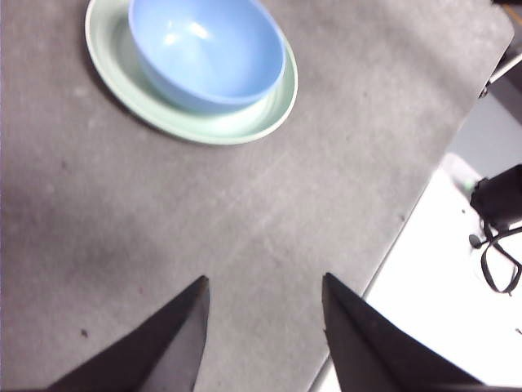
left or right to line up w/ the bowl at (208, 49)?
left

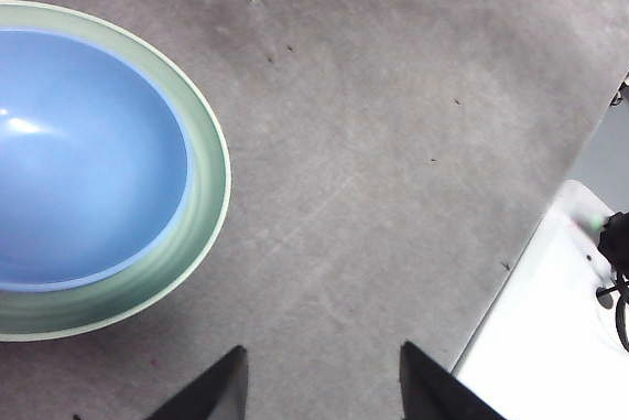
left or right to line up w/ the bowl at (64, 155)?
left

